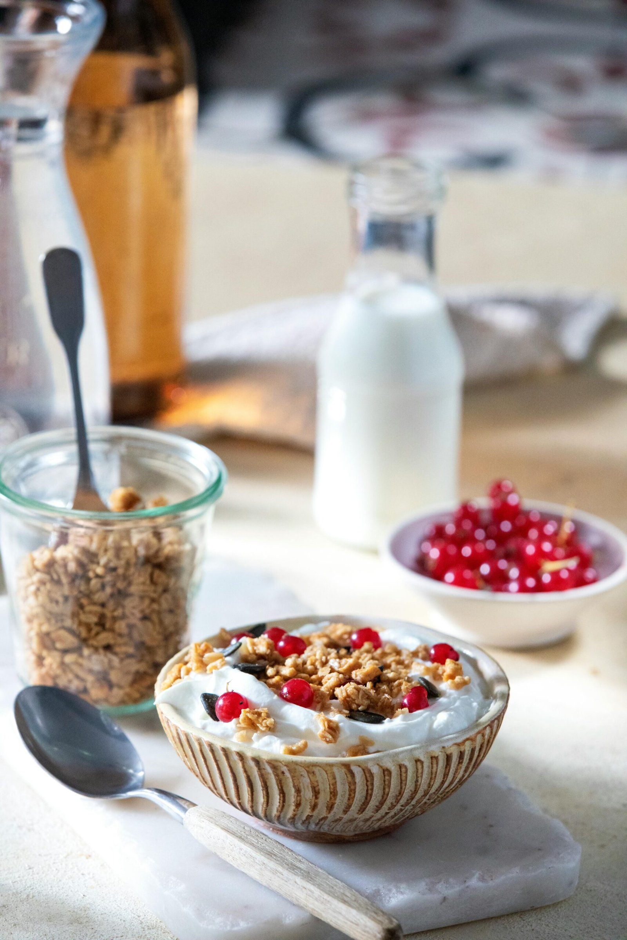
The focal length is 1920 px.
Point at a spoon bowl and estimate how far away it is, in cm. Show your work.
Location: (77, 743)
Edges: (18, 695), (136, 790)
Size in the image = √((136 - 18)² + (790 - 695)²) = 151 px
Physical size ≈ 5.6 cm
Depth = focal length × physical size / size in the image = 1920 × 5.6 / 151 = 71.2 cm
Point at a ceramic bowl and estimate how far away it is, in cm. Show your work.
Location: (341, 780)
Edges: (200, 780), (491, 743)
Size in the image = √((491 - 200)² + (780 - 743)²) = 293 px
Physical size ≈ 9.8 cm
Depth = focal length × physical size / size in the image = 1920 × 9.8 / 293 = 64.2 cm
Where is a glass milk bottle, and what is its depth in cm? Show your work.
Location: (387, 366)
Edges: (376, 546), (401, 157)
Size in the image = √((401 - 376)² + (546 - 157)²) = 390 px
Physical size ≈ 18.6 cm
Depth = focal length × physical size / size in the image = 1920 × 18.6 / 390 = 91.6 cm
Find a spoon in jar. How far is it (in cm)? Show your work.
Location: (71, 338)
Edges: (59, 248), (89, 511)
Size in the image = √((89 - 59)² + (511 - 248)²) = 265 px
Physical size ≈ 10.9 cm
Depth = focal length × physical size / size in the image = 1920 × 10.9 / 265 = 79.0 cm
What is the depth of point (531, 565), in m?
0.833
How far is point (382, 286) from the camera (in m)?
0.918
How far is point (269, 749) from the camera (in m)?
0.640
